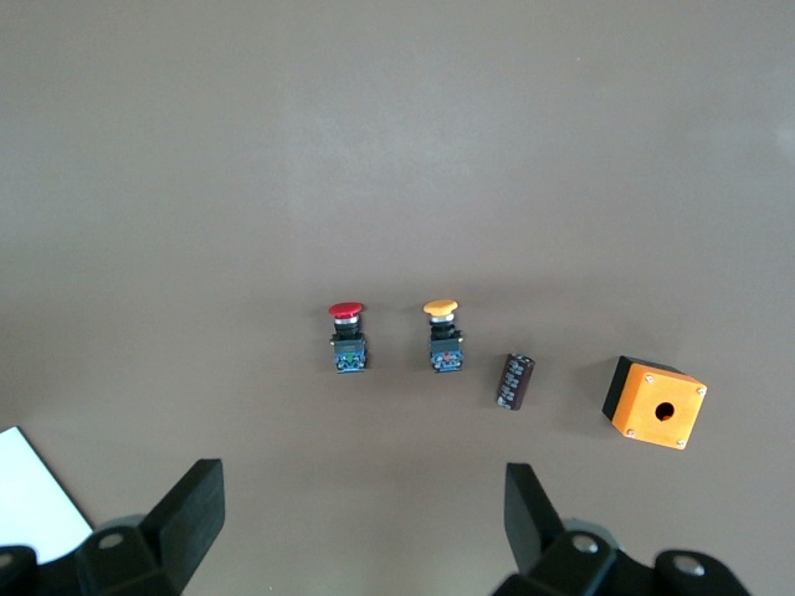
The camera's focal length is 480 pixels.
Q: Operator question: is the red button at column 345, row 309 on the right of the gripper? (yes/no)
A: no
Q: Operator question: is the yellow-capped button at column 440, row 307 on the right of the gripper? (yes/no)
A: yes
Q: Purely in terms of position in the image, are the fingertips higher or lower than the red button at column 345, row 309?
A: lower
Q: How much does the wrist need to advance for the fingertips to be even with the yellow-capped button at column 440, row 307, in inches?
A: 15.0 in
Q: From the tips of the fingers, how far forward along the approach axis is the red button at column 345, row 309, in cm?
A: 39.0 cm
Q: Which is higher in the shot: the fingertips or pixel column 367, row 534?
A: the fingertips
